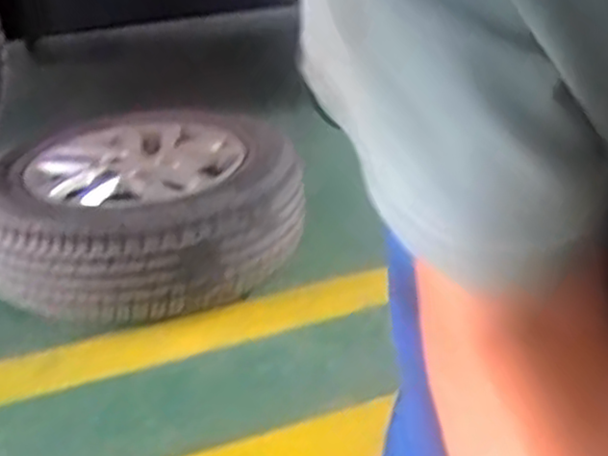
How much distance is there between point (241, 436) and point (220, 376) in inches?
4.09

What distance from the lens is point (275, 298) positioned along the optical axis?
1311 mm

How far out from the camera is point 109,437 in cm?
103.3

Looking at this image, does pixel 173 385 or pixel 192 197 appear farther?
pixel 192 197

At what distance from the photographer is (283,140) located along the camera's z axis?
142.0 cm

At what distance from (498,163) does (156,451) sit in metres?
0.885

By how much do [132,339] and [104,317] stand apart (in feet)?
0.190

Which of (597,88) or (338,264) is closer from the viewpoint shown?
(597,88)

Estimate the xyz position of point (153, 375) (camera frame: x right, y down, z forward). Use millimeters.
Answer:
(-218, 214, 1111)

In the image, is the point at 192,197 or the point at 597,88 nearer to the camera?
the point at 597,88

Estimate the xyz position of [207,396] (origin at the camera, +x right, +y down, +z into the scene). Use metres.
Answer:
(-0.137, 0.238, 1.085)

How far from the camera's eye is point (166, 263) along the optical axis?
3.894 feet

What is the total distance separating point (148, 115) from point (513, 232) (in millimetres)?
1499

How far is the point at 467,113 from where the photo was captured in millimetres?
240

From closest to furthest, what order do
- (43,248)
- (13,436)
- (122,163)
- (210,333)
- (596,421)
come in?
1. (596,421)
2. (13,436)
3. (43,248)
4. (210,333)
5. (122,163)

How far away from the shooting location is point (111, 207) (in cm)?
123.9

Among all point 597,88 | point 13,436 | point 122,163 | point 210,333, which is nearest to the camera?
point 597,88

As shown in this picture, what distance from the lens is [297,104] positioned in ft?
5.077

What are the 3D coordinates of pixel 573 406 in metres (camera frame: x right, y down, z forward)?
(0.099, 0.066, 0.284)

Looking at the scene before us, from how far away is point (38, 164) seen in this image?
1352mm

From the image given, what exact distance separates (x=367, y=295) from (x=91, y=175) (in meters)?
0.535

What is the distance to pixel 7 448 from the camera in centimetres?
100.5

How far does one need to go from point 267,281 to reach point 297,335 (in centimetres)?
17.0
